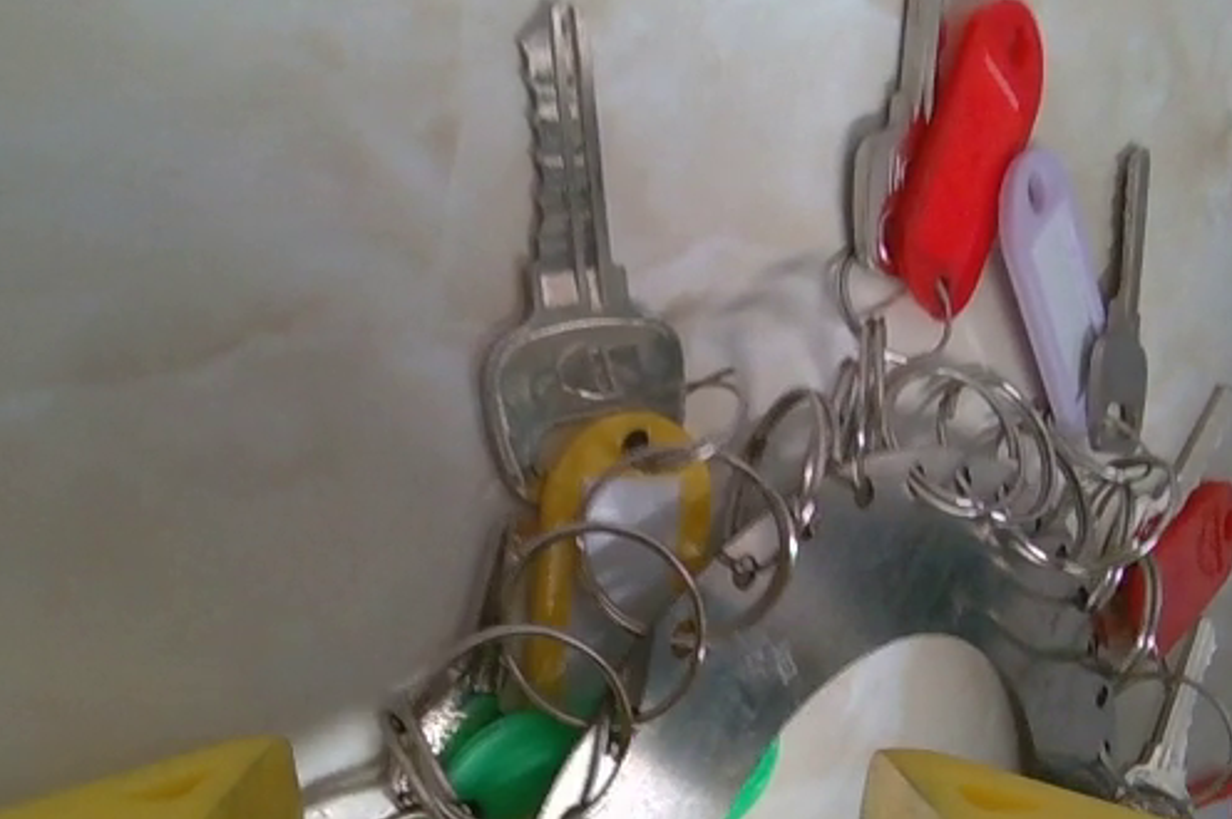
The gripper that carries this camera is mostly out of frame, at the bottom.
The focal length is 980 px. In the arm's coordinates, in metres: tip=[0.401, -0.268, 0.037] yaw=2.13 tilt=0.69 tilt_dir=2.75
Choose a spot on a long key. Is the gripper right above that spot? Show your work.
Long key: at (577, 383)
Where the gripper would land: (520, 751)
Gap right in the picture ~ 0.011 m
Gap up in the picture ~ 0.039 m
Picture right, in the arm's axes = (cos(yaw), sin(yaw)) = (cos(2.13), sin(2.13)) = (-0.531, 0.848)
Picture up, in the arm's axes = (-sin(yaw), cos(yaw)) = (-0.848, -0.531)
Move = gap right * picture right + gap up * picture up = 0.011 * (-0.531, 0.848) + 0.039 * (-0.848, -0.531) = (-0.039, -0.011) m
New position = tip + move = (0.401, -0.268) + (-0.039, -0.011) = (0.362, -0.279) m
Distance to move = sqrt((-0.039)**2 + (-0.011)**2) = 0.041 m
Lined up (within 0.02 m)? 0.041 >= 0.02, so no
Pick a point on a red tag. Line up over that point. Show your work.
Red tag: at (969, 142)
Where the gripper would land: (520, 751)
Gap right in the picture ~ 0.071 m
Gap up in the picture ~ 0.072 m
Picture right, in the arm's axes = (cos(yaw), sin(yaw)) = (cos(2.13), sin(2.13)) = (-0.531, 0.848)
Picture up, in the arm's axes = (-sin(yaw), cos(yaw)) = (-0.848, -0.531)
Move = gap right * picture right + gap up * picture up = 0.071 * (-0.531, 0.848) + 0.072 * (-0.848, -0.531) = (-0.099, 0.022) m
New position = tip + move = (0.401, -0.268) + (-0.099, 0.022) = (0.302, -0.246) m
Distance to move = sqrt((-0.099)**2 + 0.022**2) = 0.101 m
Lined up before the move (within 0.02 m)? 0.101 >= 0.02, so no
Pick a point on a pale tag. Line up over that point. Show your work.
Pale tag: at (1051, 279)
Where the gripper would land: (520, 751)
Gap right in the picture ~ 0.096 m
Gap up in the picture ~ 0.054 m
Picture right, in the arm's axes = (cos(yaw), sin(yaw)) = (cos(2.13), sin(2.13)) = (-0.531, 0.848)
Picture up, in the arm's axes = (-sin(yaw), cos(yaw)) = (-0.848, -0.531)
Move = gap right * picture right + gap up * picture up = 0.096 * (-0.531, 0.848) + 0.054 * (-0.848, -0.531) = (-0.097, 0.053) m
New position = tip + move = (0.401, -0.268) + (-0.097, 0.053) = (0.304, -0.215) m
Distance to move = sqrt((-0.097)**2 + 0.053**2) = 0.111 m
Lined up before the move (within 0.02 m)? 0.111 >= 0.02, so no
